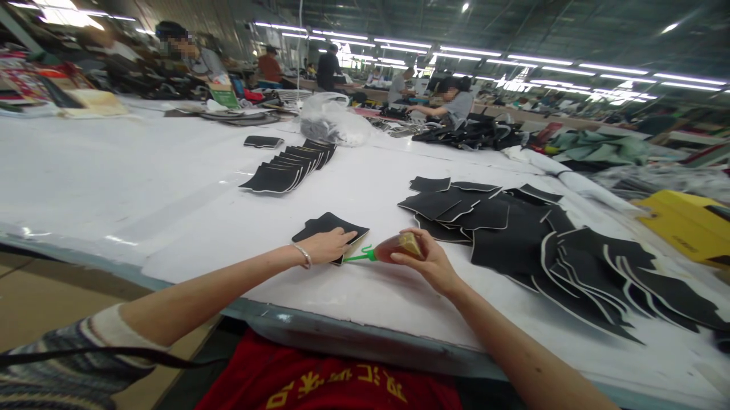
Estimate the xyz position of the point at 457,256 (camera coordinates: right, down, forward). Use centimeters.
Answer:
(21.0, 14.4, 39.0)

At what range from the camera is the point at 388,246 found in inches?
11.24

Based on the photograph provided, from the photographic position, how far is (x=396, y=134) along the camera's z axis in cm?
113.5

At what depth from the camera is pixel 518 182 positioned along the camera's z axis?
74.1 centimetres

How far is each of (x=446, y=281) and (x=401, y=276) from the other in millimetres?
95

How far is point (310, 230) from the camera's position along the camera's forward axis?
0.373 meters

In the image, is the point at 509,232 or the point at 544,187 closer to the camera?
the point at 509,232

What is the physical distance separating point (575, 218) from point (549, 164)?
525mm

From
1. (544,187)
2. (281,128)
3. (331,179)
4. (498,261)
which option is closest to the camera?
(498,261)

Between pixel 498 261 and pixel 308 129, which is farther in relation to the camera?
pixel 308 129

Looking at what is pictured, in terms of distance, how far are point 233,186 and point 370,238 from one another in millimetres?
411

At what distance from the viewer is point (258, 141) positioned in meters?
0.712

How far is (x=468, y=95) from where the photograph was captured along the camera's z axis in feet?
4.788

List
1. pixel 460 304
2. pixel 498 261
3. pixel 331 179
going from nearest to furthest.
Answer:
pixel 460 304 → pixel 498 261 → pixel 331 179

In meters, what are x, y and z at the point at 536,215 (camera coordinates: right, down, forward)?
(0.430, 0.026, 0.438)

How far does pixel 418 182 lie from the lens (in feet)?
2.032

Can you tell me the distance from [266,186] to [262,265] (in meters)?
0.327

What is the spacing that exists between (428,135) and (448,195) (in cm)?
70.9

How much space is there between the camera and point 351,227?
1.311 feet

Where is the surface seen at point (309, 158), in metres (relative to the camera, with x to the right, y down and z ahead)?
(-0.175, -0.215, 0.588)

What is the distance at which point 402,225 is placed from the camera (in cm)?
42.6

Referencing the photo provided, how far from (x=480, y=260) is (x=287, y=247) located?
15.05 inches

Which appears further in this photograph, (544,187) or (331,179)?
(544,187)
